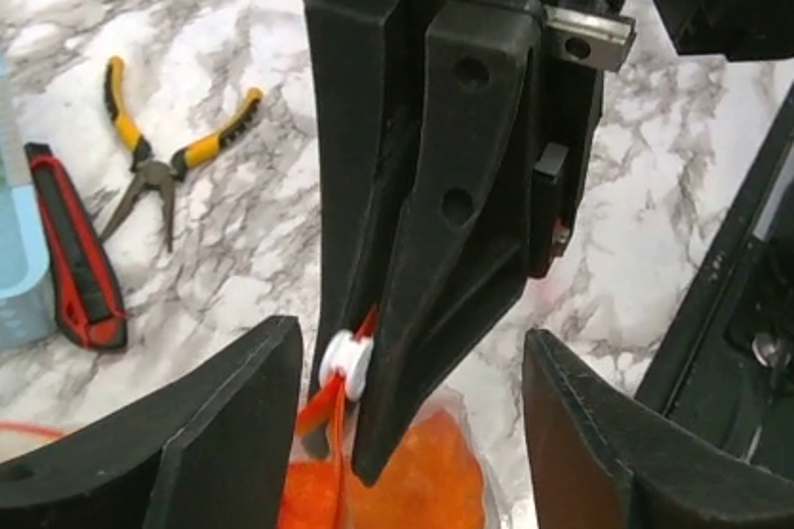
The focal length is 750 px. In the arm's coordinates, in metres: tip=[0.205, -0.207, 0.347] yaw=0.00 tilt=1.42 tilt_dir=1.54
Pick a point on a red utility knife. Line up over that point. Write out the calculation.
Red utility knife: pixel (92, 316)
Where the gripper would land: (369, 428)
Offset right in the image ≈ -0.140 m
Offset up in the image ≈ 0.139 m
Image right, in the arm's axes = (cos(yaw), sin(yaw)) = (cos(0.00), sin(0.00)) = (1.000, 0.000)
Image up, in the arm's axes = (-sin(yaw), cos(yaw)) = (0.000, 1.000)
Move = offset right × image right + offset up × image up = -0.140 × (1.000, 0.000) + 0.139 × (0.000, 1.000) = (-0.140, 0.139) m
New position = tip + move = (0.205, -0.207) + (-0.140, 0.139) = (0.065, -0.068) m
Distance to move = √((-0.140)² + 0.139²) = 0.197 m
Lined up already (within 0.02 m)? 0.197 ≥ 0.02, so no
